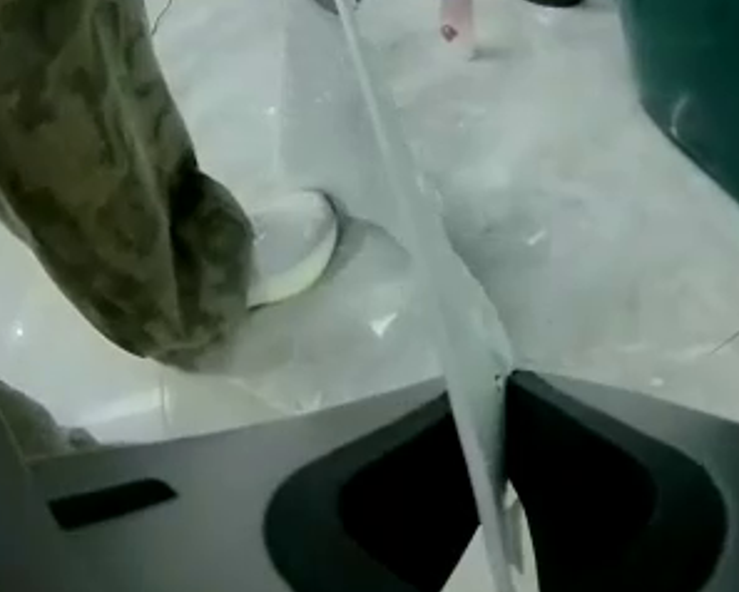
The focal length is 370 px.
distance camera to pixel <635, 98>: 52.2cm
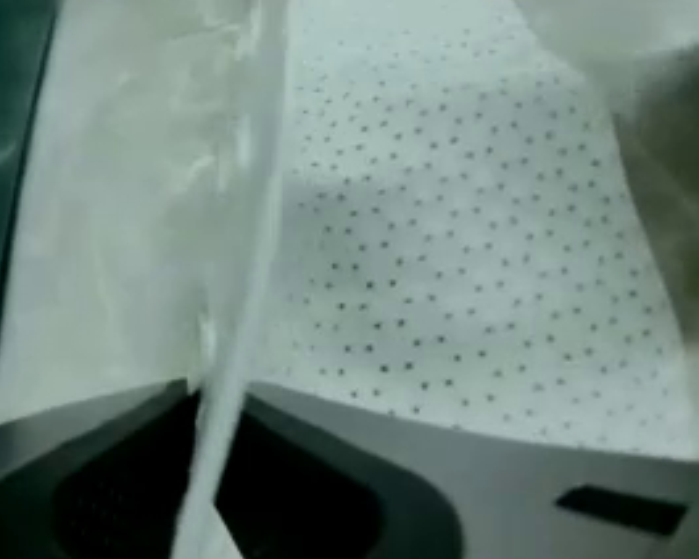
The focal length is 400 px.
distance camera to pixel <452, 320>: 24.9cm
